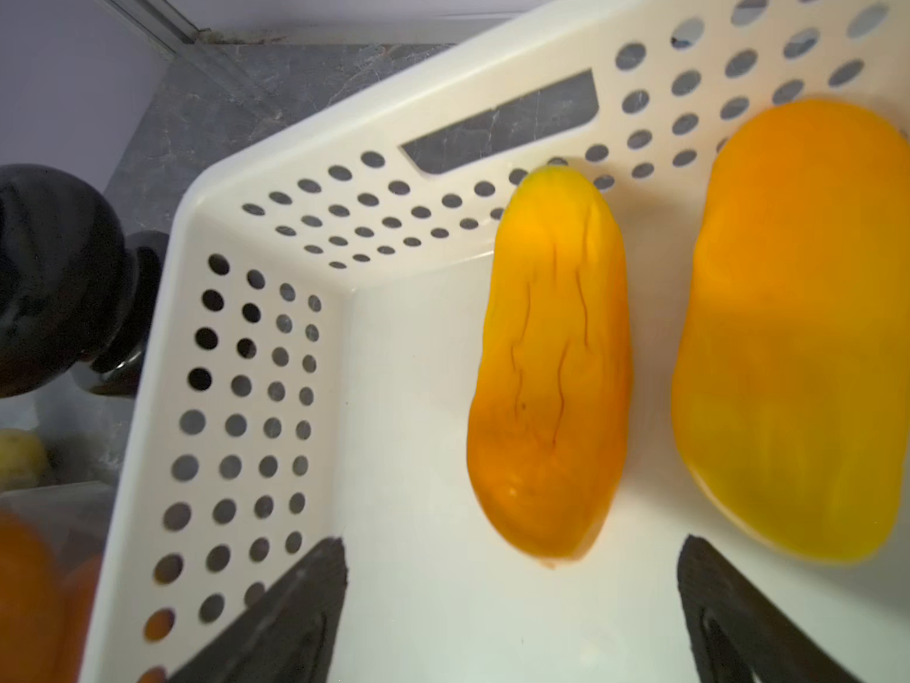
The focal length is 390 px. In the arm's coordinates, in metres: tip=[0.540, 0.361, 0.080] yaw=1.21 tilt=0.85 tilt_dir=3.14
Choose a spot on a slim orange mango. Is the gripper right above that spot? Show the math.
Slim orange mango: pixel (551, 365)
Where the gripper would land: (563, 537)
Error right in the picture ~ 0.010 m (as if seen from straight overhead; perspective puts the point's pixel left of the landing spot)
Error up in the picture ~ 0.048 m
Picture right, in the arm's axes = (cos(yaw), sin(yaw)) = (cos(1.21), sin(1.21)) = (0.353, 0.936)
Picture up, in the arm's axes = (-sin(yaw), cos(yaw)) = (-0.936, 0.353)
Move = error right * picture right + error up * picture up = 0.010 * (0.353, 0.936) + 0.048 * (-0.936, 0.353) = (-0.041, 0.026) m
Goal = tip + move = (0.540, 0.361) + (-0.041, 0.026) = (0.499, 0.387) m
Distance to move = sqrt((-0.041)**2 + 0.026**2) = 0.049 m
Lined up (within 0.02 m)? 0.049 >= 0.02, so no
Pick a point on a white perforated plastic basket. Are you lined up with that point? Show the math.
White perforated plastic basket: pixel (259, 389)
Where the gripper would land: (563, 537)
Error right in the picture ~ -0.117 m
Error up in the picture ~ 0.051 m
Picture right, in the arm's axes = (cos(yaw), sin(yaw)) = (cos(1.21), sin(1.21)) = (0.353, 0.936)
Picture up, in the arm's axes = (-sin(yaw), cos(yaw)) = (-0.936, 0.353)
Move = error right * picture right + error up * picture up = -0.117 * (0.353, 0.936) + 0.051 * (-0.936, 0.353) = (-0.089, -0.092) m
Goal = tip + move = (0.540, 0.361) + (-0.089, -0.092) = (0.451, 0.269) m
Distance to move = sqrt((-0.089)**2 + (-0.092)**2) = 0.128 m
Lined up (within 0.02 m)? 0.128 >= 0.02, so no
